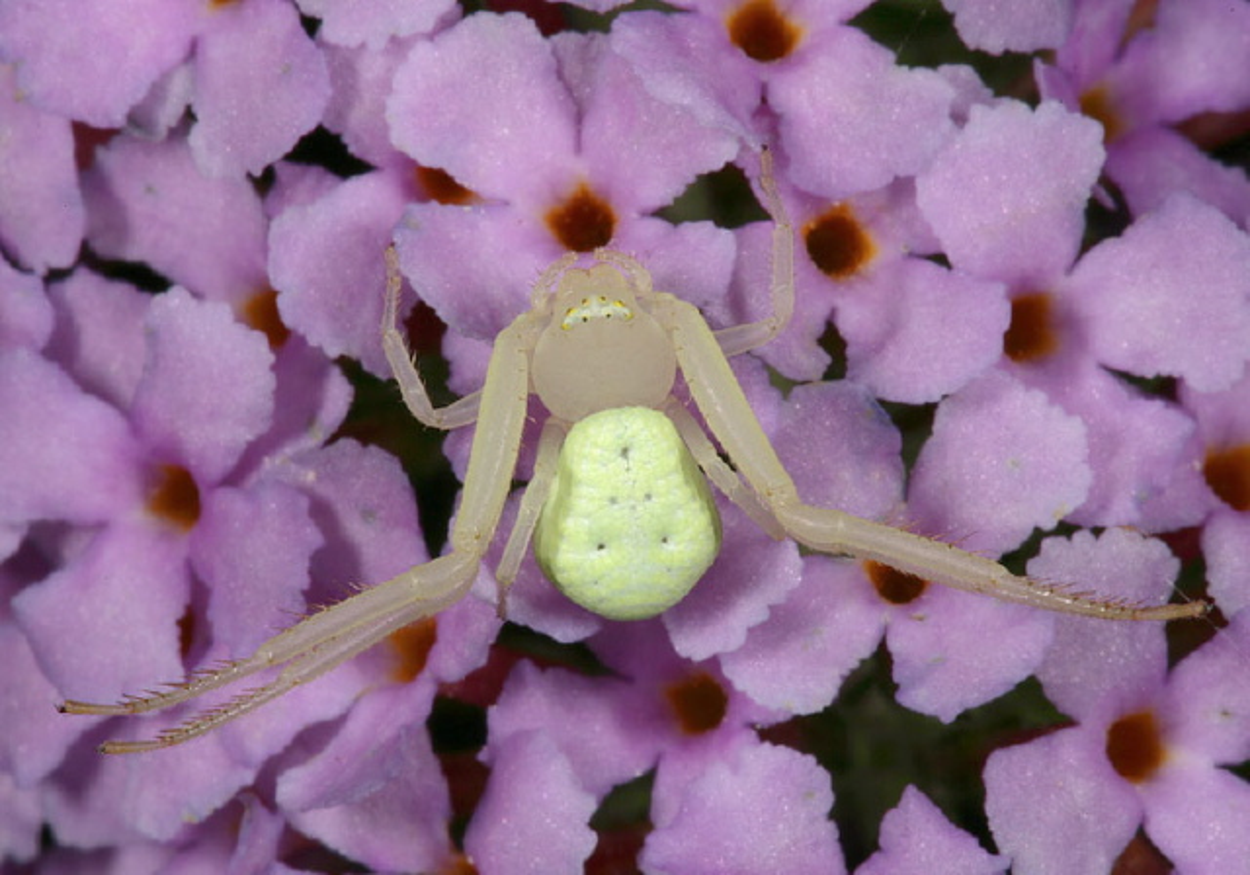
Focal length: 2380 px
[INFO] the crab spider at (608, 481) camera range: 5.3 cm.
[INFO] true distance the crab spider at (608, 481) to point (1131, 256): 1.3 cm.
[INFO] point (661, 32) distance from viewpoint: 5.3 cm.
[INFO] point (16, 506) observed depth: 5.6 cm.
